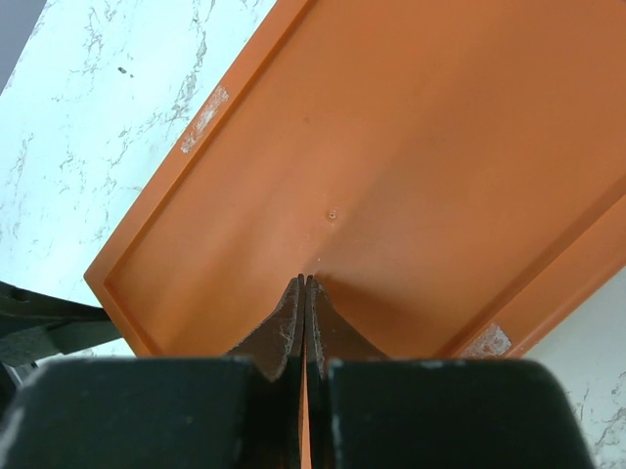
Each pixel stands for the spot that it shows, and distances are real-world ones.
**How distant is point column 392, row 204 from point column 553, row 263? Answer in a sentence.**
My estimate is 5.6 centimetres.

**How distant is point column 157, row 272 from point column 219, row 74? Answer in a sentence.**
My estimate is 23.9 centimetres.

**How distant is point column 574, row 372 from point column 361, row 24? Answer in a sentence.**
My estimate is 24.3 centimetres.

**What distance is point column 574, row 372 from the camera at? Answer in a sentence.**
It's 24.1 centimetres away.

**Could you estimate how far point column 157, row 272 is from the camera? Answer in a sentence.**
It's about 18.6 centimetres away.

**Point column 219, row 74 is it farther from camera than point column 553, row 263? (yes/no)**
yes

